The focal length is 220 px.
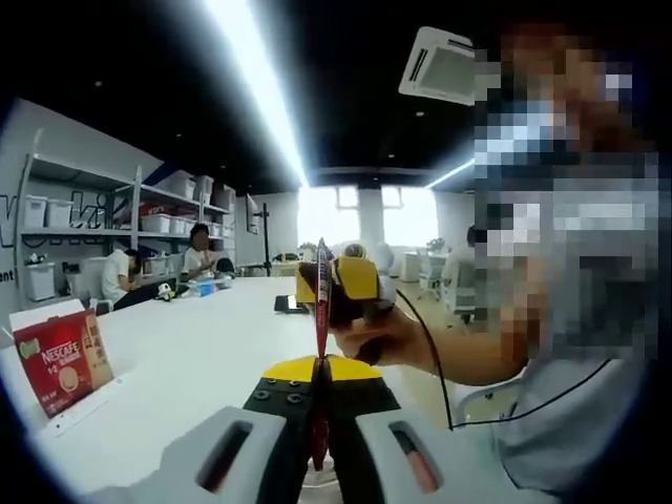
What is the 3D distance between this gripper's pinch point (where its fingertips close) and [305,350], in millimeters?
467

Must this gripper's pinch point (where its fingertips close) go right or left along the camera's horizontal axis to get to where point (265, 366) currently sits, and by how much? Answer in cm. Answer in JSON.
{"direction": "left", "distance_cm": 14.2}

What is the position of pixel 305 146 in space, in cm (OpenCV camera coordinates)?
(-38.4, -176.7, 331.5)

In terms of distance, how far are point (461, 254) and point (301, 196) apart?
161.65 inches

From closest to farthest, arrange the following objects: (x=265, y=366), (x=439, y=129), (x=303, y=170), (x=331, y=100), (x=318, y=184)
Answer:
1. (x=265, y=366)
2. (x=331, y=100)
3. (x=439, y=129)
4. (x=303, y=170)
5. (x=318, y=184)

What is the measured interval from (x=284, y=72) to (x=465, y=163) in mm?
3607

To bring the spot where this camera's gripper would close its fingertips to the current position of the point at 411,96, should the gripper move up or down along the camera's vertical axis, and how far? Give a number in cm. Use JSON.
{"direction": "up", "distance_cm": 178.6}

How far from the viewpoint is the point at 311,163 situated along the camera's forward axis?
4099 millimetres

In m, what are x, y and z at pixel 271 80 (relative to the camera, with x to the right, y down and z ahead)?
(-0.544, -1.661, 1.578)

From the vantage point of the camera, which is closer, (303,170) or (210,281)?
(210,281)

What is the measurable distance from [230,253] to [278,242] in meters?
1.17

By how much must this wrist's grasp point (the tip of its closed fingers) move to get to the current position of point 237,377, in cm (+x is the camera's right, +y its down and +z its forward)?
(-19.0, 21.1, 26.6)

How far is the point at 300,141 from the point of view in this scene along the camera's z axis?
3.13 metres

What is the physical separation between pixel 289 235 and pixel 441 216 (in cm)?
377.6

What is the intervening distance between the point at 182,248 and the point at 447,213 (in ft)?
19.31

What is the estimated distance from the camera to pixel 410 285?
15.324ft

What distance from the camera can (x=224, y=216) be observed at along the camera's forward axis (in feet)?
14.66

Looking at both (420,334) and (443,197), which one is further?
(443,197)

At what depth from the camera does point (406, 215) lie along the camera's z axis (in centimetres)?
506.6

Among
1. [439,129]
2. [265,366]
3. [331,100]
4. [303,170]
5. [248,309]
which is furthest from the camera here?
[303,170]

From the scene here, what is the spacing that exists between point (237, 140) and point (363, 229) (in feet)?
11.06

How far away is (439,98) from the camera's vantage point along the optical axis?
160.6 cm

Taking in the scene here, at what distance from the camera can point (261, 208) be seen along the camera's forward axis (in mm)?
5169

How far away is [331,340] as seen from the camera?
0.60 metres

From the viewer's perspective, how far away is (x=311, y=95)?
1.97 meters

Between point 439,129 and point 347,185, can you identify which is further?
point 347,185

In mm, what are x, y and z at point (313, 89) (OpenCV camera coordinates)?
(-159, -1746, 1873)
